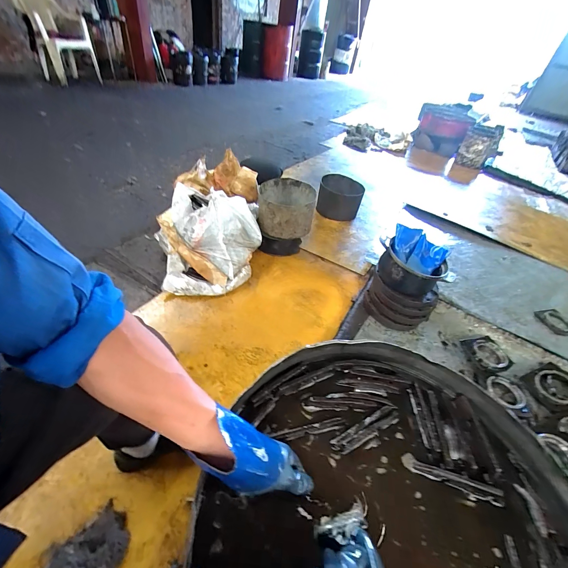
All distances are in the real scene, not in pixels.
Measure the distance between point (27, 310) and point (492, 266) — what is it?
6.513 feet

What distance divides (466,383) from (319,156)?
2.07m

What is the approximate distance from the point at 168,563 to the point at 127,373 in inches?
22.45

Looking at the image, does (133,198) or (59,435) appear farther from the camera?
(133,198)

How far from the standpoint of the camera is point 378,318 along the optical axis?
116.9 centimetres

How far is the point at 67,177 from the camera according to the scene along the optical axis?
1.67 m

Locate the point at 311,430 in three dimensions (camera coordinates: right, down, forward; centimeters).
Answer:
(4.8, 25.7, 51.2)

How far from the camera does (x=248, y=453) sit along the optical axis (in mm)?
374

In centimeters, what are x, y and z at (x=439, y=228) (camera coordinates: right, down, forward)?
(98.9, -35.2, 185.6)

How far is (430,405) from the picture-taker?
1.831 feet

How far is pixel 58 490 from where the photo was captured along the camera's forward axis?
681 millimetres

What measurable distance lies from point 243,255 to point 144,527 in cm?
92.6

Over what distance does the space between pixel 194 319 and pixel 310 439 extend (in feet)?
2.39

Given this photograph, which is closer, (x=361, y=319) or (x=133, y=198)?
(x=361, y=319)

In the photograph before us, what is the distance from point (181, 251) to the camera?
1.20m

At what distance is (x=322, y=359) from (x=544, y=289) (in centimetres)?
152.2

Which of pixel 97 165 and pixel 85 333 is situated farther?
pixel 97 165

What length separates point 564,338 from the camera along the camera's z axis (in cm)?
129.1

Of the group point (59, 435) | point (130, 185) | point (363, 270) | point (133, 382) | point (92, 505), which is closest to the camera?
point (133, 382)

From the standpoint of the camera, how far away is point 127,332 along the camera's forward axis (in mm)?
353

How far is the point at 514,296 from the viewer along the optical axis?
1459mm

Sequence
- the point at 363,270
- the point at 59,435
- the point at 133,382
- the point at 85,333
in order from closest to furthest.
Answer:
the point at 85,333 → the point at 133,382 → the point at 59,435 → the point at 363,270

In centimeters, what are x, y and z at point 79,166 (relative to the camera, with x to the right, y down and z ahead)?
(-118.5, -68.1, 168.9)
